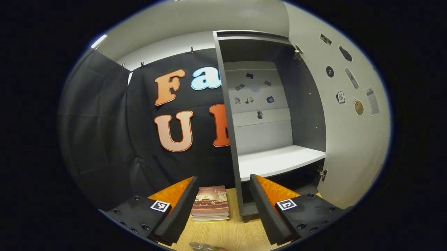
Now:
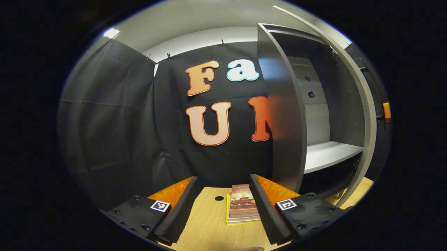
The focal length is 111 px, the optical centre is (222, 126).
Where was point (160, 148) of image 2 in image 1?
[134, 154]
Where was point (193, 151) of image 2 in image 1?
[164, 157]
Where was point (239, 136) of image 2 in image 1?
[201, 143]
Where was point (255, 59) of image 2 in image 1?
[220, 66]
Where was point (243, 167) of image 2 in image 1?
[207, 171]
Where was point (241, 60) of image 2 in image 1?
[206, 67]
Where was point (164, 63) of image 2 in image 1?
[137, 72]
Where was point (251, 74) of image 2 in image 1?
[213, 82]
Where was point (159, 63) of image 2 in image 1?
[133, 72]
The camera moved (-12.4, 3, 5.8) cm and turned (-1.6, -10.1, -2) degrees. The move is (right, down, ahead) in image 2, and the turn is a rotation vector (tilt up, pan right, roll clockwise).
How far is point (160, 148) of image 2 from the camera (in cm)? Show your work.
Match in image 1: (134, 154)
Lens distortion: too large to triangulate
Depth by eye ≈ 76.6 cm
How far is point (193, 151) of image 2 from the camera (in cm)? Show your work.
Match in image 1: (164, 157)
Lens distortion: too large to triangulate
Depth by eye ≈ 80.3 cm
